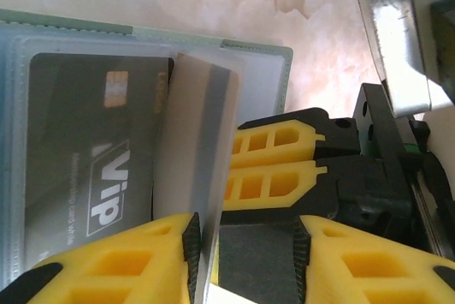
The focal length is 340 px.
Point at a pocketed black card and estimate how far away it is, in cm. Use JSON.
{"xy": [95, 106], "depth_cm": 10.4}
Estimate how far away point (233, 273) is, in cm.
11.6
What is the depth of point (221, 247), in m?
0.11
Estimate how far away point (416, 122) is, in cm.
12.9
